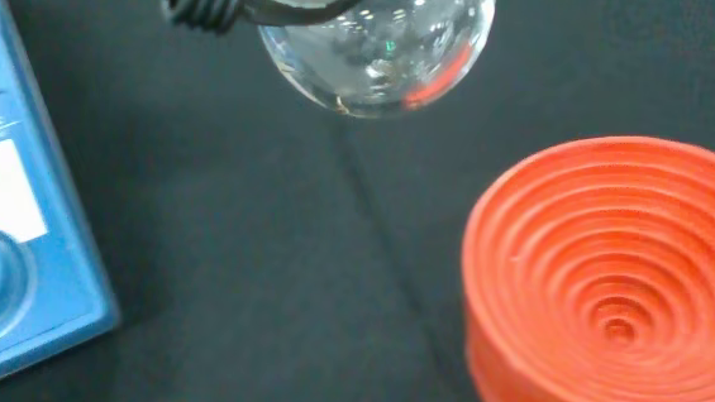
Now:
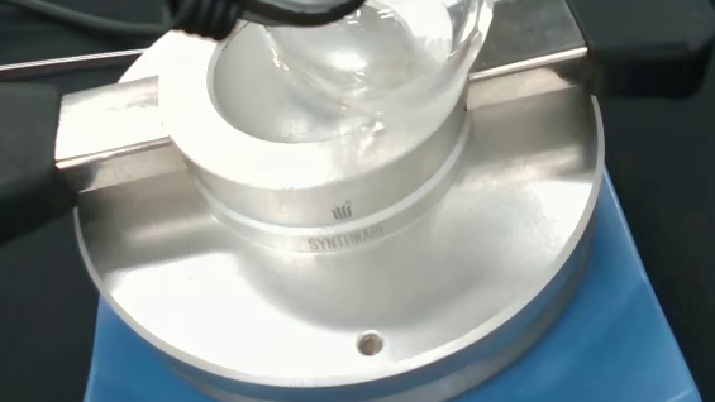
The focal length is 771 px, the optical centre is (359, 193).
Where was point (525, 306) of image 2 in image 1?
out of view
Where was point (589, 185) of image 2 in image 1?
out of view
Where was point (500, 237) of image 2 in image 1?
out of view
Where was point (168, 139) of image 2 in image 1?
out of view
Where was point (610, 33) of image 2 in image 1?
out of view
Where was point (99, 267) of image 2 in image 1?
out of view
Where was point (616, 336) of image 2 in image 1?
out of view
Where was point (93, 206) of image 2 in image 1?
out of view
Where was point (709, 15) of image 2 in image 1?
out of view
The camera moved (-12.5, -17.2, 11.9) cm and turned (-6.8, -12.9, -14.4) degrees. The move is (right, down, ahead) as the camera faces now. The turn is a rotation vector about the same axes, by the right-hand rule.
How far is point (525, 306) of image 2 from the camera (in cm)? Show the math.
Same point in image 1: out of view, so can't triangulate
Depth by eye ≈ 17.5 cm
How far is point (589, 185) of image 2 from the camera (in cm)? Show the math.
Same point in image 1: out of view, so can't triangulate
Depth by eye ≈ 19.1 cm
